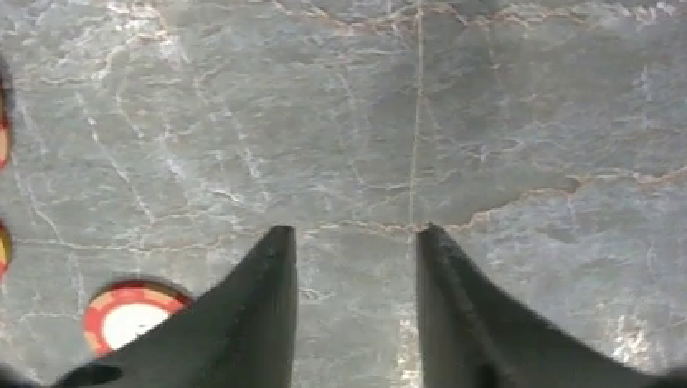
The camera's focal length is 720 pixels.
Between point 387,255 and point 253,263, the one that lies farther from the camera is point 387,255.
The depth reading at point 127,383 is seven centimetres.
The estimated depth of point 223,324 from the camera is nine centimetres.
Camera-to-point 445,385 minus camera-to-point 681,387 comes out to six centimetres.
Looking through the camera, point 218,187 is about twenty centimetres away.
